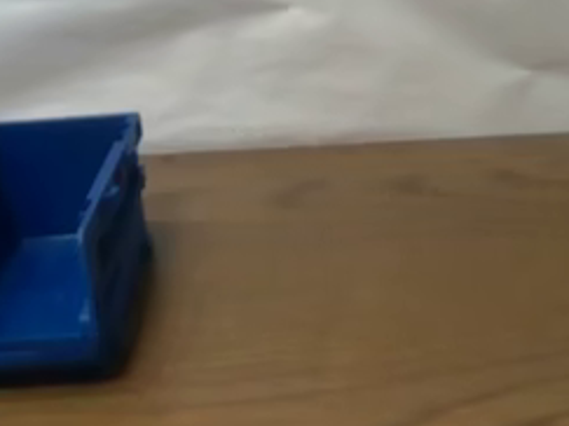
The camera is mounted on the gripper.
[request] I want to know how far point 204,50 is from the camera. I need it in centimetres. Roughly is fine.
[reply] 59 cm
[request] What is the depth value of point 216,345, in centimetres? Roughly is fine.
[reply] 40 cm
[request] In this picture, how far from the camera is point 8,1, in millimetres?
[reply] 568 mm
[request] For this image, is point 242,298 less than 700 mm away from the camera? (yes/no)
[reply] yes
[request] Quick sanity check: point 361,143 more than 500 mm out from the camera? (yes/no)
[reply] yes
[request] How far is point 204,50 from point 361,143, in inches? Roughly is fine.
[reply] 6 in
